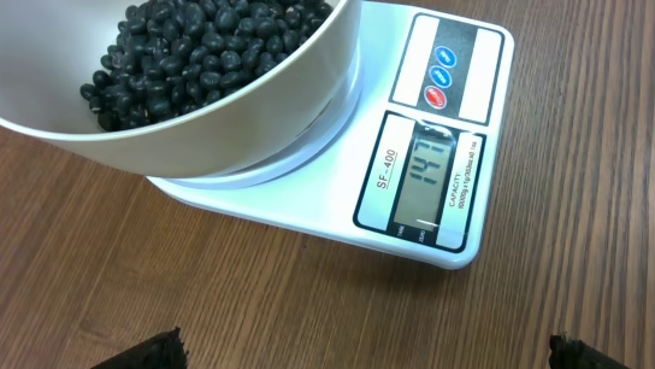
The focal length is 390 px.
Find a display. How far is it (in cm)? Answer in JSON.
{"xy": [432, 150], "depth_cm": 20.5}
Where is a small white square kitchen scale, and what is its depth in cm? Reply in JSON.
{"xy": [377, 185], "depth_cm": 19.8}
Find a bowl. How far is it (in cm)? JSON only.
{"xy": [53, 36], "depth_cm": 19.1}
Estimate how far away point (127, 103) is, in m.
0.187
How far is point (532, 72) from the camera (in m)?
0.239
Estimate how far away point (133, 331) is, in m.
0.207
